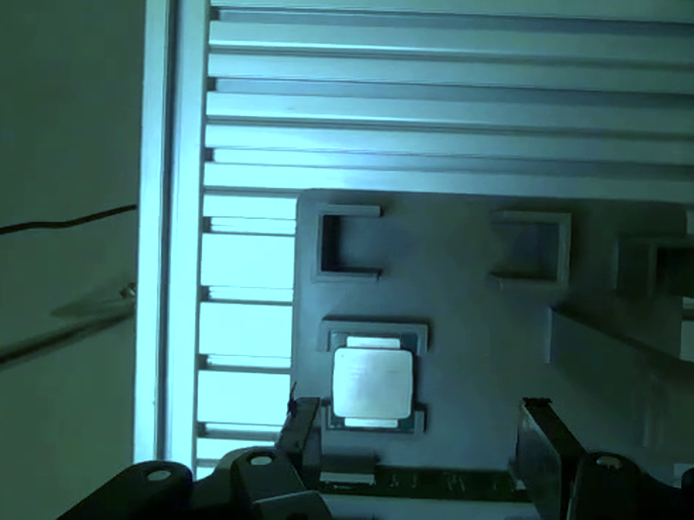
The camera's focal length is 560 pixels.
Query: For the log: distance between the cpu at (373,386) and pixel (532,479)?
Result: 167 mm
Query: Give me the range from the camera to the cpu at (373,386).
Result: 299 mm
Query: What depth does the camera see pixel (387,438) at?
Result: 315 mm
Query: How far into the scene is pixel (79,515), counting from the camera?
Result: 90 mm
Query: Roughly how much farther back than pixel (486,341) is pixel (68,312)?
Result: 875 mm
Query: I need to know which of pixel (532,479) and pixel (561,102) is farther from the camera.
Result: Pixel (561,102)
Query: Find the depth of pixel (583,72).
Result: 302 mm
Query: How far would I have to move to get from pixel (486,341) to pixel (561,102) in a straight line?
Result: 140 mm
